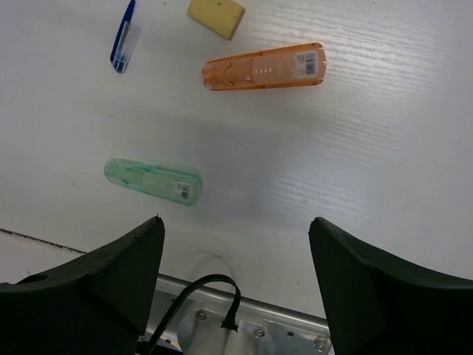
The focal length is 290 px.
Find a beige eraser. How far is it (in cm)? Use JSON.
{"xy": [215, 16], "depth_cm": 19.0}
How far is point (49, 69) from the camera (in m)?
0.230
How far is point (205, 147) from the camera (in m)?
0.235
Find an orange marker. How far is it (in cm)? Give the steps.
Position in the image: (264, 68)
Opposite edges: (203, 81), (326, 62)
Size in pixels = √((326 − 203)² + (81 − 62)²) = 124 px
Real size ≈ 8.7 cm
Distance = focal length × real size ÷ size in pixels = 290 × 8.7 ÷ 124 = 20.3 cm
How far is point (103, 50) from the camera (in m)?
0.218
